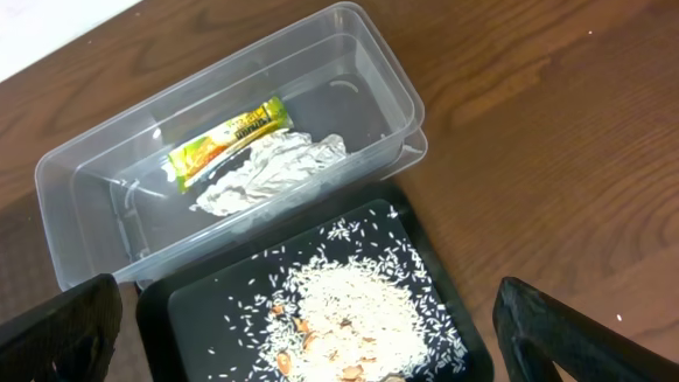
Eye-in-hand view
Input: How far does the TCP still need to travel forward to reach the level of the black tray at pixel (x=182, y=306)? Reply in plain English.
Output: Measured along the approach axis, the fingertips are short of the black tray at pixel (x=182, y=306) by 21 cm.
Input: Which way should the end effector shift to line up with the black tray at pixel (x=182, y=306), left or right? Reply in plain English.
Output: From the hand's current position, the black tray at pixel (x=182, y=306) is to the left.
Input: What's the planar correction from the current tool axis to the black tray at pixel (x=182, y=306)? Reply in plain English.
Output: The in-plane displacement from the gripper axis to the black tray at pixel (x=182, y=306) amounts to 12 cm left and 21 cm down.
